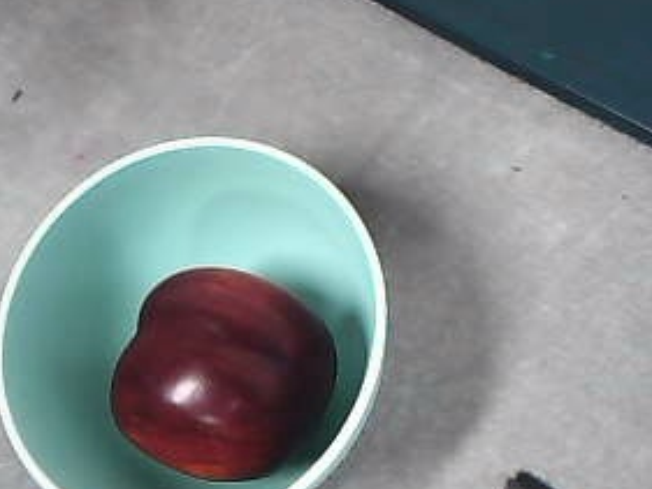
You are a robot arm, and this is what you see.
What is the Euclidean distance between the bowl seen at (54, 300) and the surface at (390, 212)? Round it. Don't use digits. Five inches.
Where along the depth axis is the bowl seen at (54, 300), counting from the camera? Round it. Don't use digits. Thirteen inches.
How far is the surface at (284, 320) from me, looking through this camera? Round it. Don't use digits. Twelve inches.
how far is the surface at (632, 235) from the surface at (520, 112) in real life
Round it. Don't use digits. Two inches.
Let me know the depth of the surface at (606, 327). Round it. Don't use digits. Thirteen inches.
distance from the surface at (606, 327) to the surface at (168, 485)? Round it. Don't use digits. Six inches.
